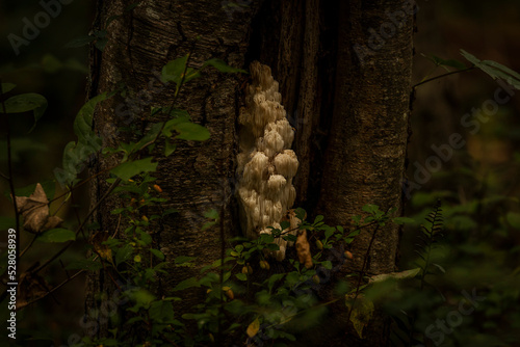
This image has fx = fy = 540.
distance from the lion's mane mushroom @ [264, 159] to the dry brown leaf @ [301, 240] (cm):
12.1
the thin twig @ [362, 271] distance to camera (cm):
67.7
distance camera to the dry brown leaf @ [301, 240] (cm):
73.1
the green leaf @ [395, 275] z distance from camera (cm):
69.2
est. distance the green leaf @ [395, 275] to the thin twig @ [362, 271] (cm):
4.8
the lion's mane mushroom @ [264, 159] distance from lens (cm):
71.3
lens-to-point at [389, 207] distance (cm):
77.9
